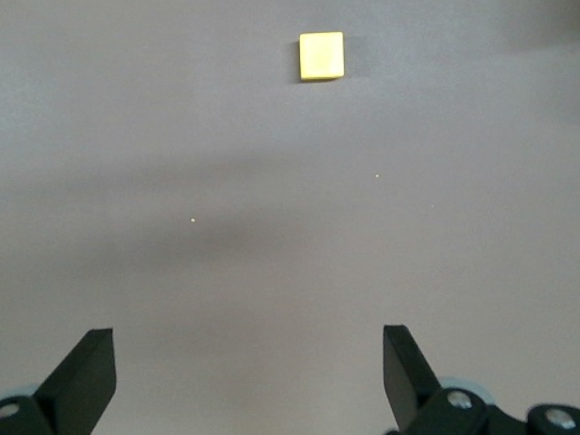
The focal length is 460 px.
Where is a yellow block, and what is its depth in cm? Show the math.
Location: (321, 54)
Edges: (320, 32), (322, 79)
Size in pixels = √((322 - 320)² + (79 - 32)²) = 47 px
Real size ≈ 5.2 cm
Distance from the camera = focal length × real size / size in pixels = 460 × 5.2 / 47 = 50.9 cm
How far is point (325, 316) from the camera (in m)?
0.602
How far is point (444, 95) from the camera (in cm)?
55.7
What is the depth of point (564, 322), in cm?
59.0
